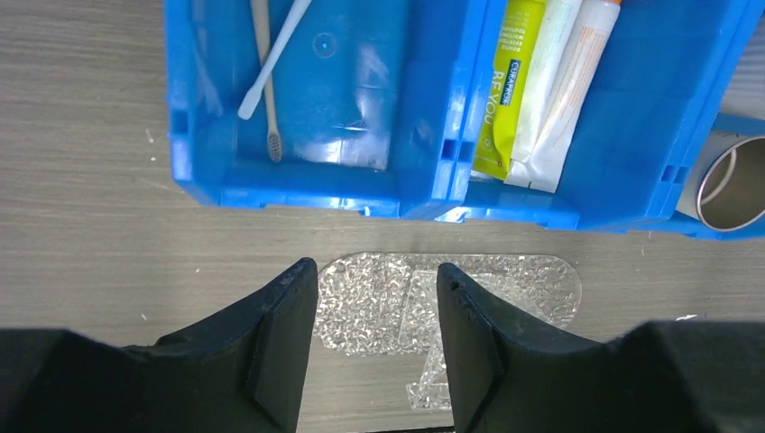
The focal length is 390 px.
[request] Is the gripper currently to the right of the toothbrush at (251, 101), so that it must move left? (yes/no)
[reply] yes
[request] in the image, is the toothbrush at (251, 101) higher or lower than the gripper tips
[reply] higher
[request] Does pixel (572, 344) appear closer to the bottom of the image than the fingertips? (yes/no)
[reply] yes
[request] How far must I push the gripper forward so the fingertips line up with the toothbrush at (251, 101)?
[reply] 16.1cm
